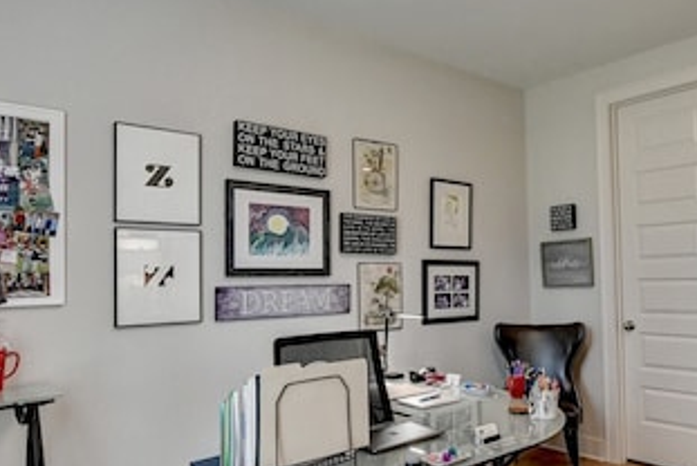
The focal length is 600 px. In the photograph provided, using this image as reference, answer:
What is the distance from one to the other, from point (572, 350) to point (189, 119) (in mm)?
2409

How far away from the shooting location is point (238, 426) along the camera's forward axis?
1483mm

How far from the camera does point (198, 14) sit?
9.25 ft

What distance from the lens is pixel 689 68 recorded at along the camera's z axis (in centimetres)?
304

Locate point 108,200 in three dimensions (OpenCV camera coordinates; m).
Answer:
(-0.89, -0.11, 2.56)

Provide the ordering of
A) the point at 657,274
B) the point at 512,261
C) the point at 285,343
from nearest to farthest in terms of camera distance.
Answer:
the point at 285,343 < the point at 657,274 < the point at 512,261

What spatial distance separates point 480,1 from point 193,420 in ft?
7.45

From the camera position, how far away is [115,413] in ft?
8.24

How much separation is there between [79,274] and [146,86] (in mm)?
802

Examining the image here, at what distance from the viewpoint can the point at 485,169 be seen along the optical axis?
3.77m

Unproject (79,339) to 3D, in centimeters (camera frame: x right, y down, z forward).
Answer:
(-97, 41, 246)

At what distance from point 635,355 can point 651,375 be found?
0.15 meters

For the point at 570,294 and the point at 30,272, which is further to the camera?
the point at 570,294

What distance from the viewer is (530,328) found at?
3.56m

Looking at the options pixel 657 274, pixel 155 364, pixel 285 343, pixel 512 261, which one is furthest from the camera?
pixel 512 261

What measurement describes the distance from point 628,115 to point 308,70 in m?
1.92

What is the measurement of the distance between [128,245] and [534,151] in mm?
2609

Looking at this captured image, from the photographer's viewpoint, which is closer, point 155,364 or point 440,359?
point 155,364

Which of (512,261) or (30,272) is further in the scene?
(512,261)

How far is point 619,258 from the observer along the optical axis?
11.2ft

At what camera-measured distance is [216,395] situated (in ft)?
8.96

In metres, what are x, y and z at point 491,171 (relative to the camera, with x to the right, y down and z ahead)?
(0.95, -0.39, 3.81)

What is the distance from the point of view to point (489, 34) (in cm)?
316
